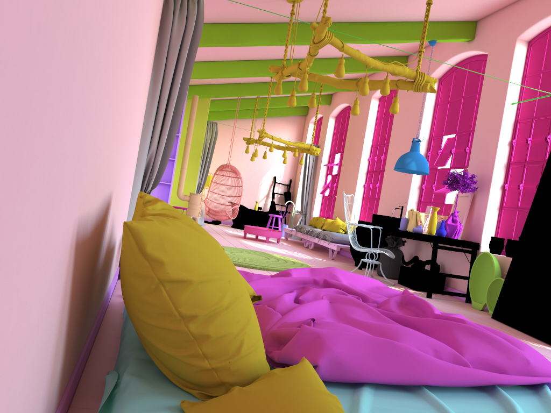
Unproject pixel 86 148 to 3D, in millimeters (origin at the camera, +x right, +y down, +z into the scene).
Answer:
(-495, -167, 1249)

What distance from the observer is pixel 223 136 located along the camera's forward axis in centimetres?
1464

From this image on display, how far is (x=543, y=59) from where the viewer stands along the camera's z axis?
20.0 ft

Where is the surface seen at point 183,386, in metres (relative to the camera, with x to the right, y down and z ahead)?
(-0.30, 0.58, 1.58)

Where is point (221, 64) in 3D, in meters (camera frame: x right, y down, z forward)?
(-0.95, -2.58, 8.34)

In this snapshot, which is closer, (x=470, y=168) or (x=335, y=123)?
(x=470, y=168)

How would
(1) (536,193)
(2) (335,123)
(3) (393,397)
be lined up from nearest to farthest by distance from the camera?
(3) (393,397) < (1) (536,193) < (2) (335,123)

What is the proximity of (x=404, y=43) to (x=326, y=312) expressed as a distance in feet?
23.1

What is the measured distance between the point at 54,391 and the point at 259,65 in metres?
7.78

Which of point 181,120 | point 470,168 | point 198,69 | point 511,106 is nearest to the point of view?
point 511,106

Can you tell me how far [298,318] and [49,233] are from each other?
56.3 inches

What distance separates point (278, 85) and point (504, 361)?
4085 millimetres

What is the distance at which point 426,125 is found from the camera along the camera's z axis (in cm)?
838

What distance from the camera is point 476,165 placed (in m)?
6.73

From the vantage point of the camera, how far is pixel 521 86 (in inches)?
252

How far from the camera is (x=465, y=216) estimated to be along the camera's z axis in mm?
6626

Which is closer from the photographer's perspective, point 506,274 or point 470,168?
point 506,274

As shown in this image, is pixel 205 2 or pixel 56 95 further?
pixel 205 2

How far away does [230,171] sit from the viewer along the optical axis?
36.6 feet

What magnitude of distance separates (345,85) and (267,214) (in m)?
8.42

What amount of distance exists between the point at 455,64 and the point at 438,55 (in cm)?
37

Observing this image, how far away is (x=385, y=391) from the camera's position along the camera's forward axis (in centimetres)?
186

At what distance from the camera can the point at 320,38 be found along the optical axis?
4.30 metres
